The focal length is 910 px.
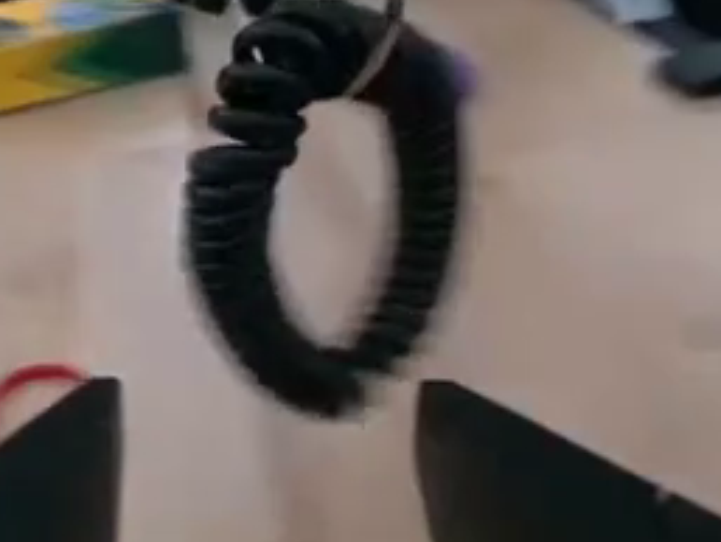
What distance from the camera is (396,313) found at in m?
0.11

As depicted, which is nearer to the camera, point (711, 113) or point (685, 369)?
point (685, 369)

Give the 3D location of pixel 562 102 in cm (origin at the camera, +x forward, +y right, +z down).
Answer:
(35.6, 7.3, -6.3)

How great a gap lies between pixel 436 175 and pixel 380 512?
0.10 meters

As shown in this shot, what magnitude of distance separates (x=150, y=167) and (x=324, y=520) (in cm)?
17.1

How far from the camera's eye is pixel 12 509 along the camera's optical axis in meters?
0.07

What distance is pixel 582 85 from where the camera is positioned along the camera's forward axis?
0.37 meters

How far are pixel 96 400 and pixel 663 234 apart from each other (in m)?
0.22

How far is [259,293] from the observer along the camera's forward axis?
96mm

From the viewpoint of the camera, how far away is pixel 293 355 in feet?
0.33

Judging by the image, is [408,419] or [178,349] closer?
[408,419]

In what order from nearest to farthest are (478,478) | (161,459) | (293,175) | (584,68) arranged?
(478,478), (161,459), (293,175), (584,68)

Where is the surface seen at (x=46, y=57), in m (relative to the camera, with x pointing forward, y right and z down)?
(0.359, -0.130, -0.088)

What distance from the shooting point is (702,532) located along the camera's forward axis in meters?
0.07

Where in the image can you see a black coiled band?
[324, 209]

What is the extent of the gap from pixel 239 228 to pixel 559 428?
0.14 meters

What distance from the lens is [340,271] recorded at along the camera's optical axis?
0.861 feet

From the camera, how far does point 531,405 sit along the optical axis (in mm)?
217
